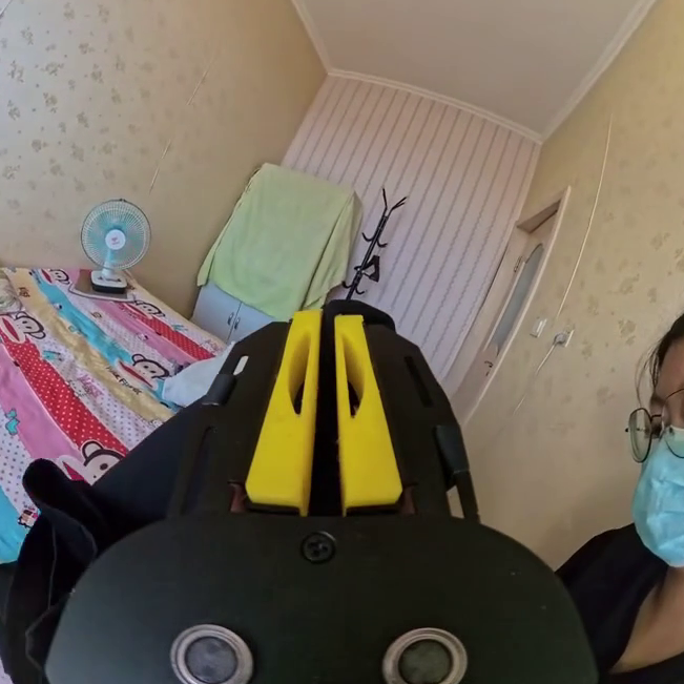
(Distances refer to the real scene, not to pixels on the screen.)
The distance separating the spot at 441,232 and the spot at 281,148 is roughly 1.6m.
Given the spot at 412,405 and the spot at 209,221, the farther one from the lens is the spot at 209,221.
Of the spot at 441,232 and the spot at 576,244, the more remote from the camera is the spot at 441,232.
